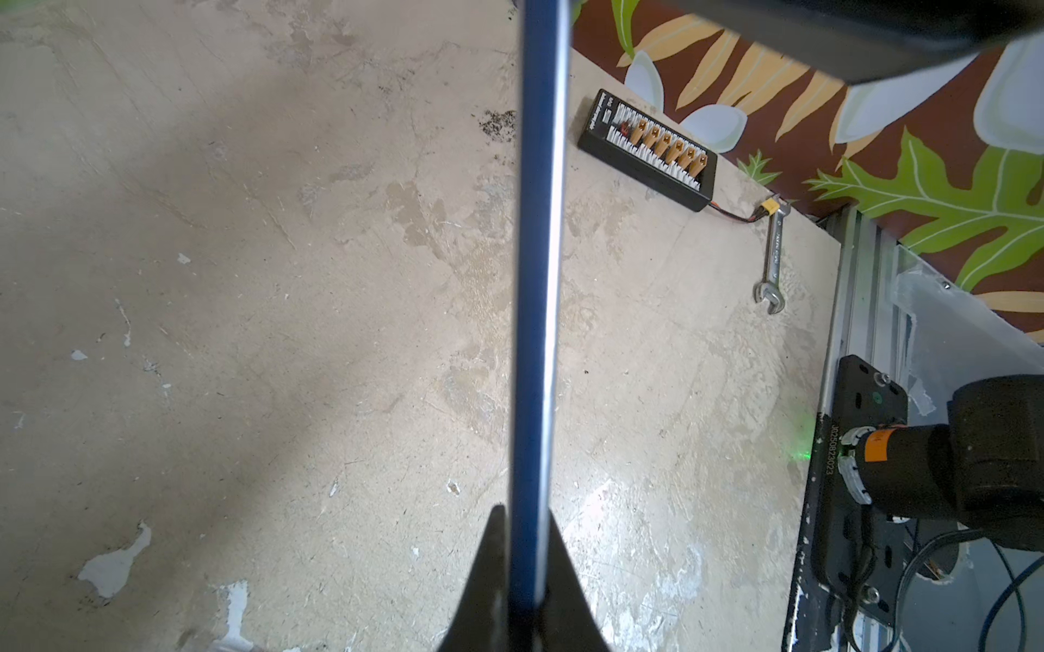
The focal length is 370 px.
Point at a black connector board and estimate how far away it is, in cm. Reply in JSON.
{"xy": [661, 157], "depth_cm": 36.8}
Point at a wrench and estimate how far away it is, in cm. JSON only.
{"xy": [766, 290], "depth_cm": 36.1}
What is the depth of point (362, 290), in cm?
26.2
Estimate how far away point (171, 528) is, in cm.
19.3
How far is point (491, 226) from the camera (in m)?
0.31
